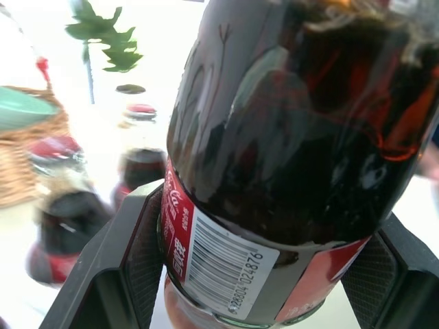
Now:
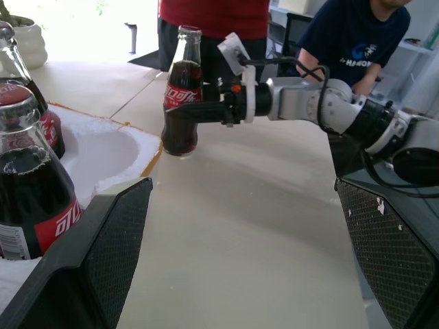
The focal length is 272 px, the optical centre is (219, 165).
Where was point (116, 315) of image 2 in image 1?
on the gripper
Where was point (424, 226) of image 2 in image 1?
on the gripper
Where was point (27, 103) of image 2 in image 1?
moved
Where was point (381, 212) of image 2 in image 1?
on the gripper
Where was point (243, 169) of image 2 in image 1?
hidden
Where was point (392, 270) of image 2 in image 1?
on the gripper
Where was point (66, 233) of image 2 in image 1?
on the gripper
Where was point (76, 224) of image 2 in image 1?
on the gripper
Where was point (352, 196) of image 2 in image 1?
on the gripper
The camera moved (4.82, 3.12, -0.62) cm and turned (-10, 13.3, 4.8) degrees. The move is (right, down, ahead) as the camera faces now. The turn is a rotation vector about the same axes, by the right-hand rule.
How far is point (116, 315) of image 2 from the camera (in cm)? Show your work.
In image 1: it moves with the camera, so can't triangulate
Depth ≈ 7.0 cm
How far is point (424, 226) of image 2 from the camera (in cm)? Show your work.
In image 1: it moves with the camera, so can't triangulate
Depth ≈ 6.5 cm
